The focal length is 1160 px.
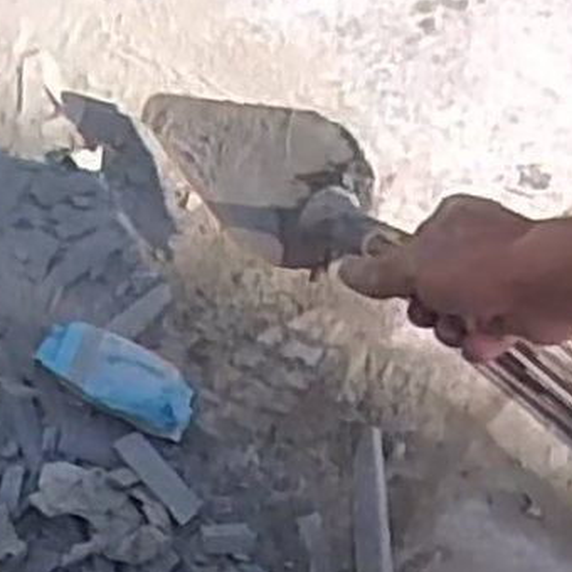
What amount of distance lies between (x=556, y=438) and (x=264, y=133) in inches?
11.09

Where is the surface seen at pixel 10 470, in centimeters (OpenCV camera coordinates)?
(-17.6, 11.8, 72.7)

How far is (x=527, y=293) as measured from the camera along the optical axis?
0.563m

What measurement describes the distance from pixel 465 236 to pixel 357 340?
242 millimetres

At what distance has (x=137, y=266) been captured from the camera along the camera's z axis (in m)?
0.817

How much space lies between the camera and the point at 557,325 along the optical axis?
58.0 centimetres

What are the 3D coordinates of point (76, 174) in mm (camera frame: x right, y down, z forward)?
(-152, -81, 843)

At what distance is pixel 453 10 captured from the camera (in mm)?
961

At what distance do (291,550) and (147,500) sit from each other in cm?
9.8

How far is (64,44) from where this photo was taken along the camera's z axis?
90.2 centimetres

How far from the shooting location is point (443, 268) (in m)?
0.588

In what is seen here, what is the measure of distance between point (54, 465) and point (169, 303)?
151 millimetres

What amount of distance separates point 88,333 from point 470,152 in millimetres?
329

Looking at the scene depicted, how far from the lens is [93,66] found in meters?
0.897

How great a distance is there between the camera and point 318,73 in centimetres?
92.6

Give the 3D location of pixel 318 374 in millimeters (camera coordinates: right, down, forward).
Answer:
(22, 61, 808)

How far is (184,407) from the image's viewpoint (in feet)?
2.478

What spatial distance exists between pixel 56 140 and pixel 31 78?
0.060 m
